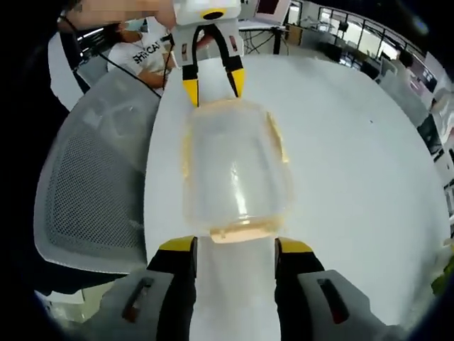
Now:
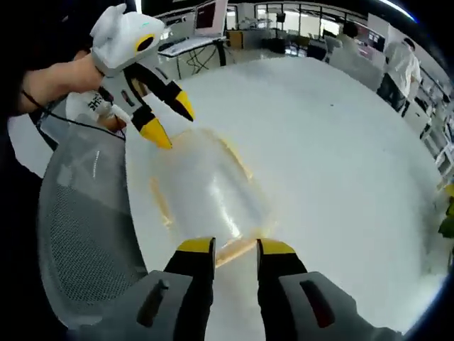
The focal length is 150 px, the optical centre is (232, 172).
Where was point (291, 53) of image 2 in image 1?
[345, 64]
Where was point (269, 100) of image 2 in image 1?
[312, 96]
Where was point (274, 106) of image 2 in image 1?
[315, 104]
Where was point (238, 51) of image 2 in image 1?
[294, 46]
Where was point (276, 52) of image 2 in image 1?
[331, 58]
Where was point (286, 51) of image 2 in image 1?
[341, 61]
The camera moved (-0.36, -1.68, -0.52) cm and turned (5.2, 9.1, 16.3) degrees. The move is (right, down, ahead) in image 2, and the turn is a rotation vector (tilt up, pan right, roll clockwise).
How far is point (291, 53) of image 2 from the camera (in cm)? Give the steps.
Same point in image 1: (345, 64)
Lens distortion: too large to triangulate
Depth: about 323.4 cm
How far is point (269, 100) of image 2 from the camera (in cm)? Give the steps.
Same point in image 1: (312, 96)
Lens distortion: too large to triangulate
Depth: about 38.5 cm
